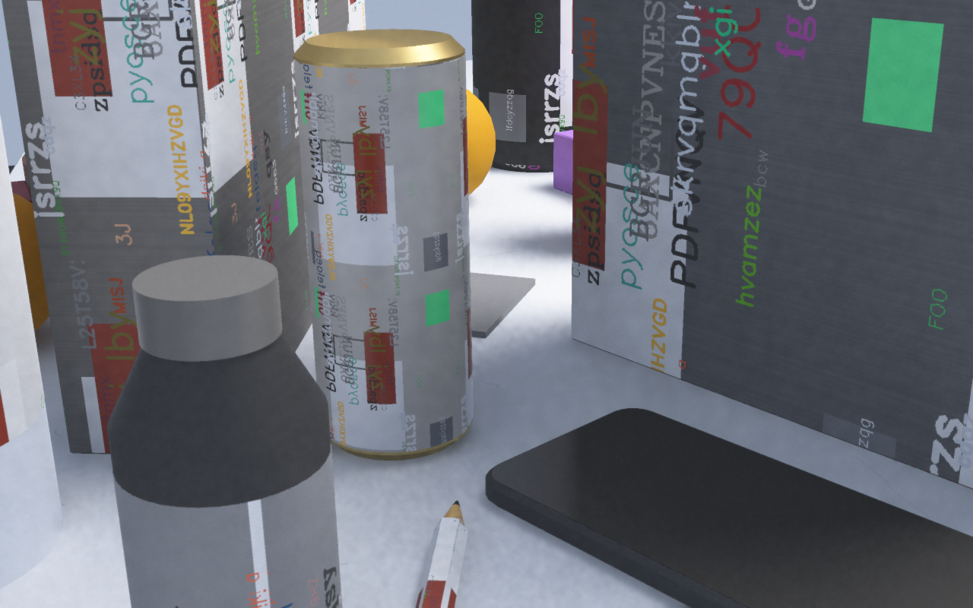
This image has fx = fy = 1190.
Q1. Does the spot at pixel [258, 594] fall at a range of less than 0.32 meters from the camera? (Y/N)
A1. Y

Q2. depth from camera for the spot at pixel [50, 605]
In metres, please.
A2. 0.318 meters, roughly.

Q3. Could you check which is nearer to the camera, the can at pixel [388, 236] or the spot at pixel [605, 338]?
A3. Going with the can at pixel [388, 236].

Q4. In this picture, how far from the camera is the bottle at pixel [222, 448]? In metres, please.
A4. About 0.241 meters.

Q5. Say the depth of the spot at pixel [54, 242]. In metres, please.
A5. 0.374 meters, roughly.

Q6. Range to the spot at pixel [619, 388]? In metres, please.
A6. Roughly 0.444 meters from the viewpoint.

